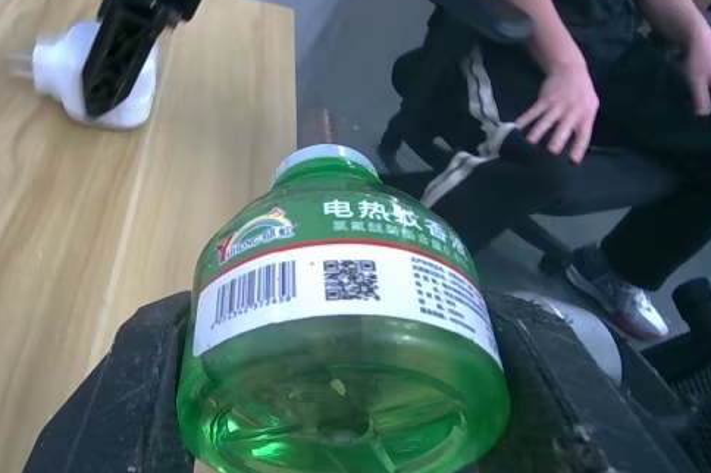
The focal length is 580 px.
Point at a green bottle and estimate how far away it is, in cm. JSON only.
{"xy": [344, 334], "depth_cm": 6.2}
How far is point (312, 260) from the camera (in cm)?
6.8
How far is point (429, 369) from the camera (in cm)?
6.5
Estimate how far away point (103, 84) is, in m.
0.313
